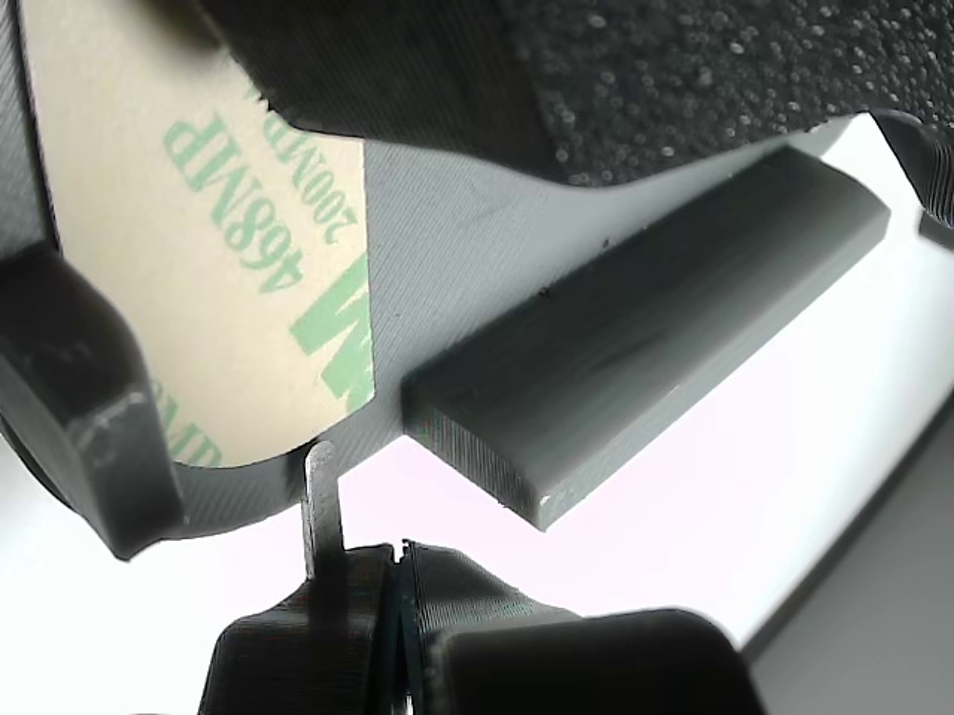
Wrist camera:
Quick check: the raised grey rib at (641, 328) wider than 4 cm?
no

the depth at the grey fixture at (449, 240)? Measure in cm.
10.7 cm

Measure the raised grey rib at (641, 328) to the grey fixture at (449, 240), straight line. Measure in cm.
2.9 cm

